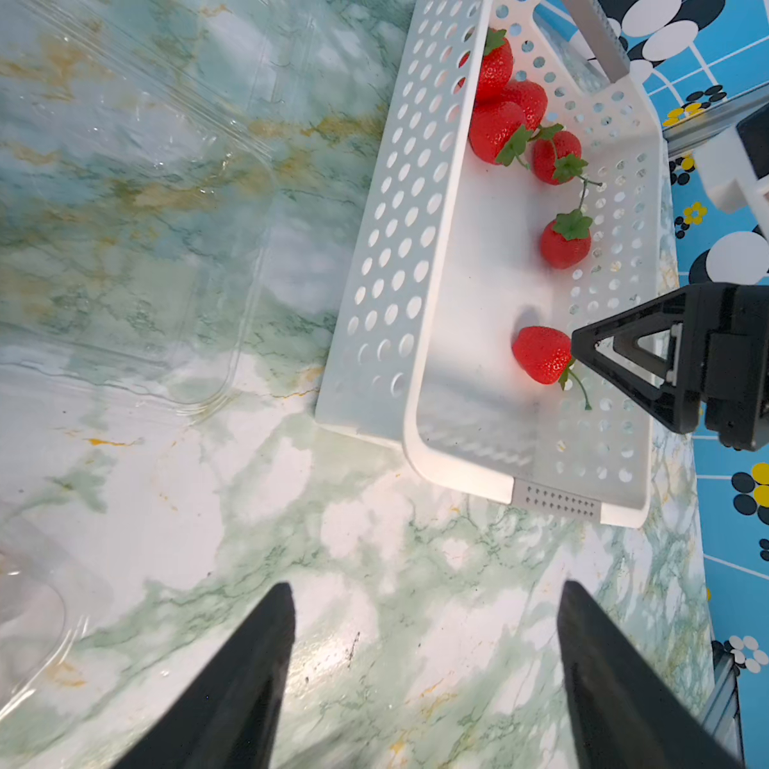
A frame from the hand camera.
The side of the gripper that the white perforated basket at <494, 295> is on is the right.
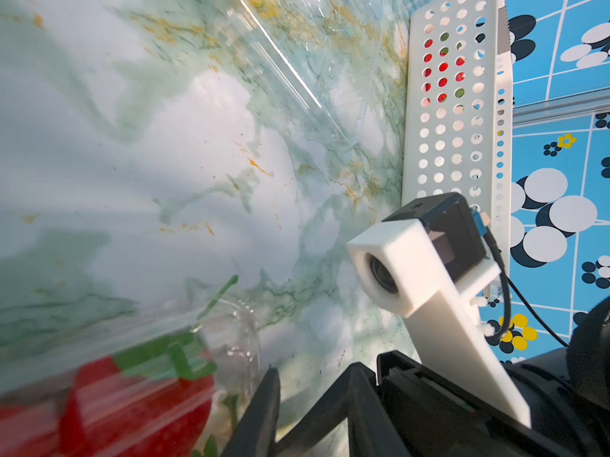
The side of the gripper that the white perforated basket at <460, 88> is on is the right.
